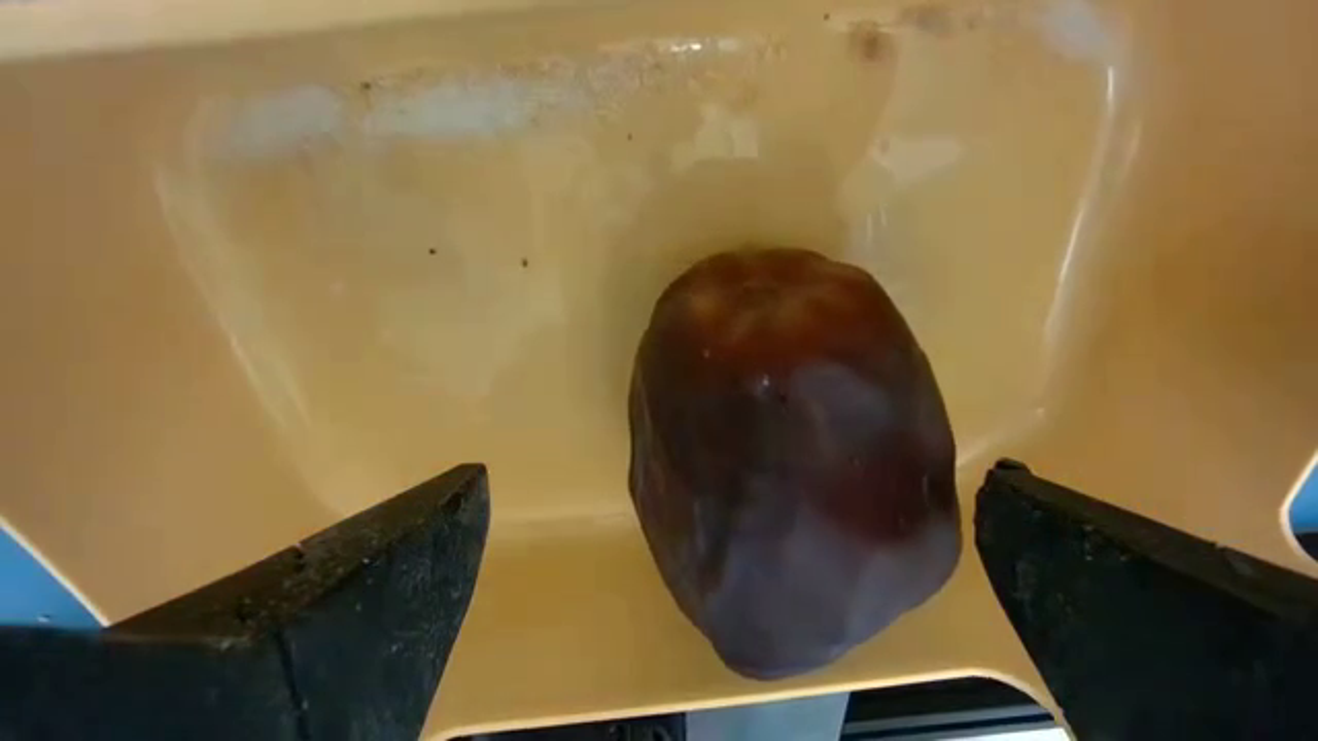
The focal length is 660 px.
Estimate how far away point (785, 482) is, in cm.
9.5
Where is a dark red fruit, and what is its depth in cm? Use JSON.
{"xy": [793, 484], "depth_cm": 9.5}
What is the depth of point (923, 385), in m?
0.10
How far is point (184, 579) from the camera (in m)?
0.12
